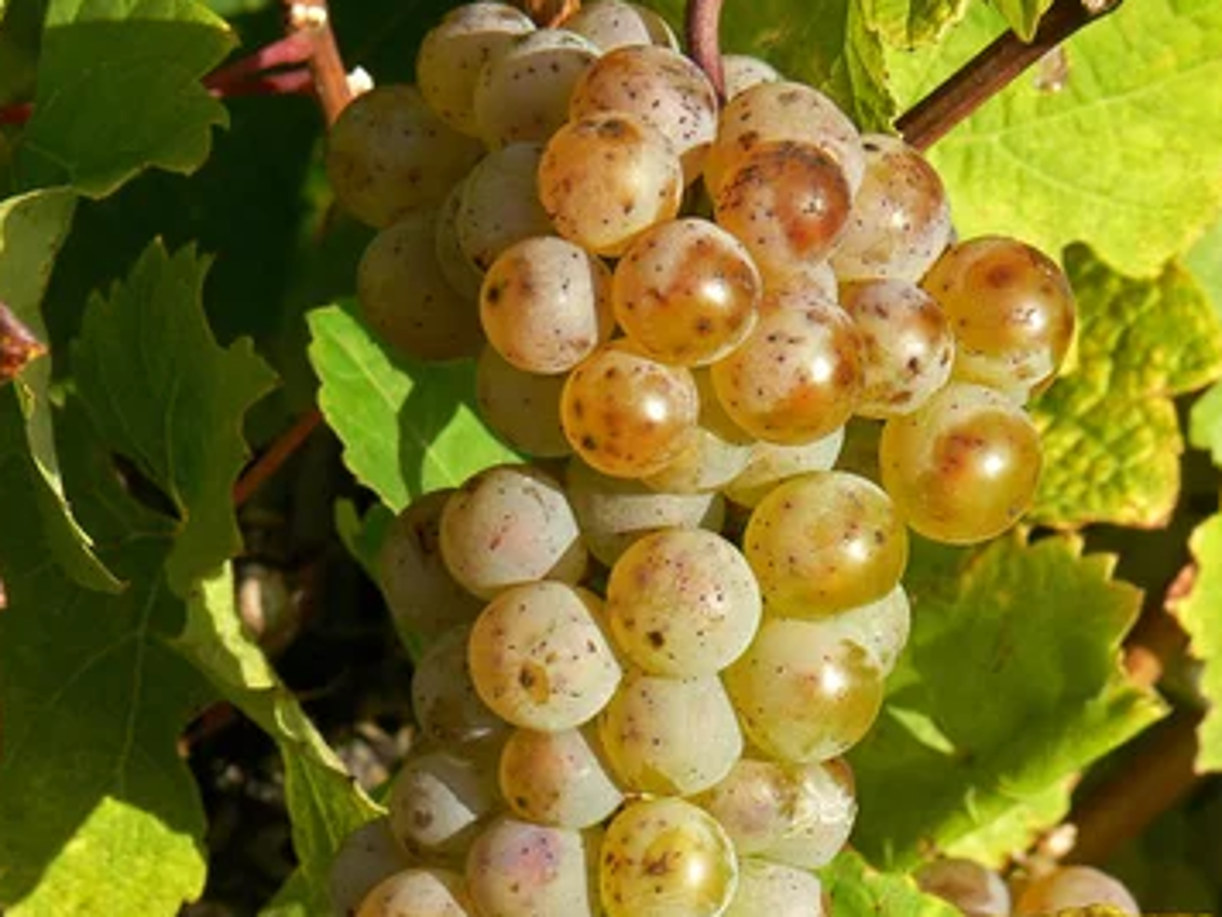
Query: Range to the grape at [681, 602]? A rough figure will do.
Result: Depth: 14 inches.
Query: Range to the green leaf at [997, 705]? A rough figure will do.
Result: Depth: 18 inches.
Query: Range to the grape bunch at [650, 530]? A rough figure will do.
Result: Depth: 14 inches.
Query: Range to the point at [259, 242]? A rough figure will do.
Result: Depth: 20 inches.
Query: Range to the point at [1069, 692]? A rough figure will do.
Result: Depth: 18 inches.
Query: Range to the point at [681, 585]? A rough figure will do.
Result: Depth: 14 inches.
